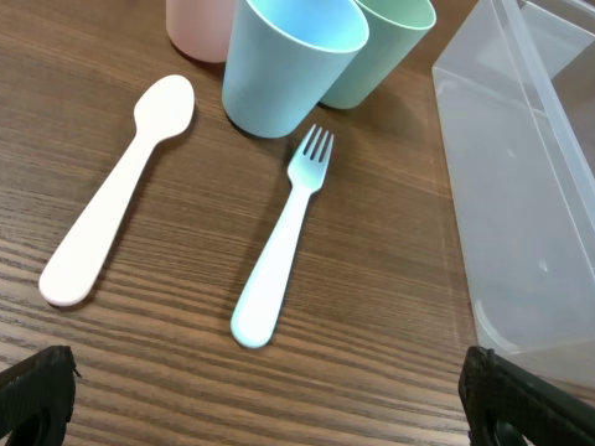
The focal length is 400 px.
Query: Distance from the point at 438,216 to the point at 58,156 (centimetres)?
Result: ~25.4 centimetres
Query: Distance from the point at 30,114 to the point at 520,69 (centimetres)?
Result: ~31.2 centimetres
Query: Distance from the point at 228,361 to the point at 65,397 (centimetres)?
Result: ~10.8 centimetres
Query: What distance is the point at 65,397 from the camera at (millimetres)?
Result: The depth is 88 millimetres.
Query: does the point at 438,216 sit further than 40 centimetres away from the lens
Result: No.
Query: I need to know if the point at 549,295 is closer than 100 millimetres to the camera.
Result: No.
